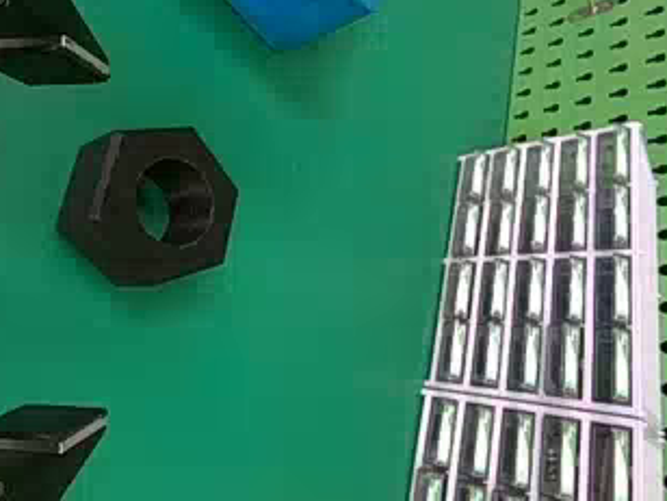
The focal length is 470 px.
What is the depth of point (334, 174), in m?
0.46
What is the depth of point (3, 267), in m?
0.24
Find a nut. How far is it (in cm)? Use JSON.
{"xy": [163, 157], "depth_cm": 26.4}
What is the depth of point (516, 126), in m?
0.82
